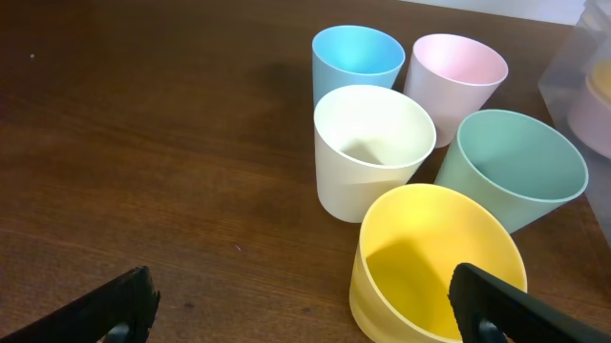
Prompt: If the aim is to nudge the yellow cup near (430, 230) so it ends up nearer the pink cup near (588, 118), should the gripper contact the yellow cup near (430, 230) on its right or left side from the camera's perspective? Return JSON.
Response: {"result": "left"}

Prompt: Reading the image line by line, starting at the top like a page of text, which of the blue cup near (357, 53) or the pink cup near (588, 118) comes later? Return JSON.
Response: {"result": "the pink cup"}

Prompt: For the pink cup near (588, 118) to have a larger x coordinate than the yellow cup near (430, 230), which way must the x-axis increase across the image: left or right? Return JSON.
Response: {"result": "right"}

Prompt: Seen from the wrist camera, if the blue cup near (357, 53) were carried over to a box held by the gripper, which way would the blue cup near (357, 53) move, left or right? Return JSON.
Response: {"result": "left"}

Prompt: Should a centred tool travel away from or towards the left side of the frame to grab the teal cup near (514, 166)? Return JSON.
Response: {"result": "away from"}

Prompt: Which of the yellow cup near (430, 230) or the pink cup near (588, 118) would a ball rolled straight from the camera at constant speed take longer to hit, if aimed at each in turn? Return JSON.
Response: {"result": "the pink cup"}

